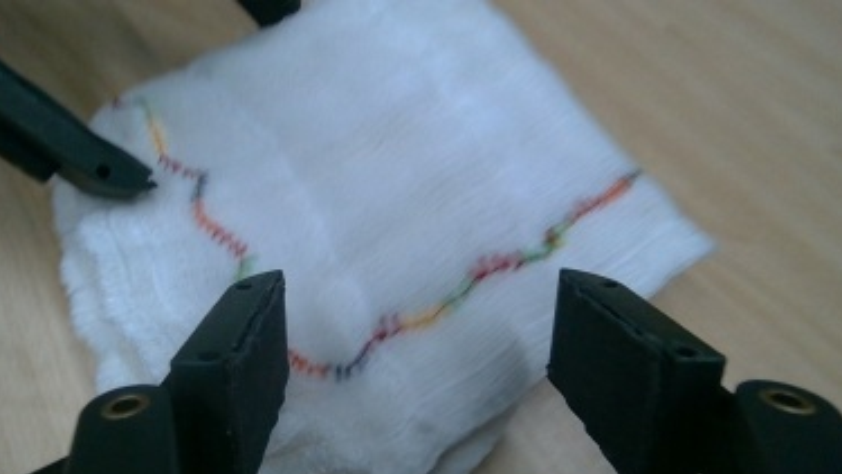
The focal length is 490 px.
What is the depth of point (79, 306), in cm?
12.9
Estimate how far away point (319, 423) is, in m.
0.103
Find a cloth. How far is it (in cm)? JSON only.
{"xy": [373, 149], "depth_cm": 14.0}
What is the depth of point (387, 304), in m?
0.129
